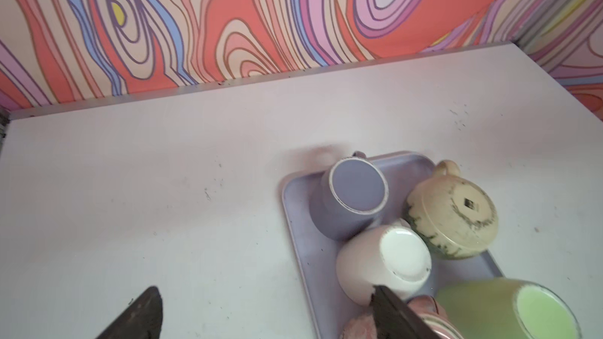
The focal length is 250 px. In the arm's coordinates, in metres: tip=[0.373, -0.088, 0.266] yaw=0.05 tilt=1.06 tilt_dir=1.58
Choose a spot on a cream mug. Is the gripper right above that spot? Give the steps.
Cream mug: pixel (449, 211)
Where the gripper would land: (250, 331)
Error right in the picture ≈ 0.231 m
Error up in the picture ≈ 0.108 m
Picture right, in the arm's axes = (cos(yaw), sin(yaw)) = (cos(0.05), sin(0.05)) = (0.999, 0.050)
Picture up, in the arm's axes = (-sin(yaw), cos(yaw)) = (-0.050, 0.999)
Move = error right × picture right + error up × picture up = 0.231 × (0.999, 0.050) + 0.108 × (-0.050, 0.999) = (0.225, 0.119) m
Goal = tip + move = (0.373, -0.088) + (0.225, 0.119) = (0.598, 0.031) m
Distance to move = √(0.225² + 0.119²) = 0.255 m
Lined up (within 0.02 m)? 0.255 ≥ 0.02, so no
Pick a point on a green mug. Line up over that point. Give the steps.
Green mug: pixel (519, 328)
Where the gripper would land: (250, 331)
Error right in the picture ≈ 0.248 m
Error up in the picture ≈ -0.003 m
Picture right, in the arm's axes = (cos(yaw), sin(yaw)) = (cos(0.05), sin(0.05)) = (0.999, 0.050)
Picture up, in the arm's axes = (-sin(yaw), cos(yaw)) = (-0.050, 0.999)
Move = error right × picture right + error up × picture up = 0.248 × (0.999, 0.050) + (-0.003) × (-0.050, 0.999) = (0.248, 0.009) m
Goal = tip + move = (0.373, -0.088) + (0.248, 0.009) = (0.621, -0.079) m
Distance to move = √(0.248² + 0.009²) = 0.248 m
Lined up already (within 0.02 m)? 0.248 ≥ 0.02, so no
